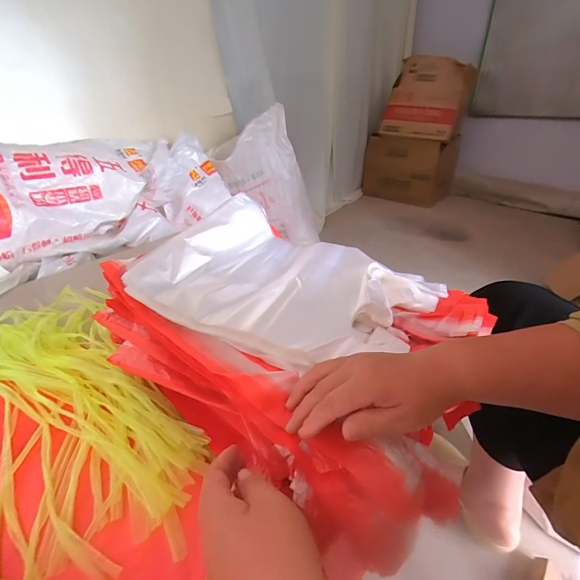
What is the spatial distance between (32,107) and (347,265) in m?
1.691

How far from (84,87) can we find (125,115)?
6.79 inches

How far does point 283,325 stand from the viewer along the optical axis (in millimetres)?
389

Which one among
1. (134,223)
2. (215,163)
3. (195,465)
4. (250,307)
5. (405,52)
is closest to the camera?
(195,465)

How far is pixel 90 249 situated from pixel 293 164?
0.798 m

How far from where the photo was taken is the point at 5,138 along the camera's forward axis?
1.491m

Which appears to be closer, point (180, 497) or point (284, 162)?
point (180, 497)

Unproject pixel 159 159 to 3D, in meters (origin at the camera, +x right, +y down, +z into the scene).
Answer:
(-0.406, -0.406, 0.995)

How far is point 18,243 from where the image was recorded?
2.540ft

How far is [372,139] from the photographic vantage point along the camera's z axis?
224.6 cm

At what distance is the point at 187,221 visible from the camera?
1.150 meters

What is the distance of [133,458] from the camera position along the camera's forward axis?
0.351 meters

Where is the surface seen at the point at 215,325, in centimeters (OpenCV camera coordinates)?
(-9.0, 4.4, 38.7)

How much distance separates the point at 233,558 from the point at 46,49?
5.923 feet

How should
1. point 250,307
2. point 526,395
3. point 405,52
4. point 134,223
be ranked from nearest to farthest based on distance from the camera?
point 526,395
point 250,307
point 134,223
point 405,52

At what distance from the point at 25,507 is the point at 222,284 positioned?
0.318 m

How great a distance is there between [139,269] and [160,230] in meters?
0.567

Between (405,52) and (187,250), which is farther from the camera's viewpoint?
(405,52)

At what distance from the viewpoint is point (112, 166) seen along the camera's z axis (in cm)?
90.2

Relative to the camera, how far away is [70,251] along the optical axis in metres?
0.827

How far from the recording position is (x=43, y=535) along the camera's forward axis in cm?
31.3

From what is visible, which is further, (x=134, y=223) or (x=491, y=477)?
(x=134, y=223)

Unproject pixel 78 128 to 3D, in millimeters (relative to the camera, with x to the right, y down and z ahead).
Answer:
(-1003, -764, 1515)
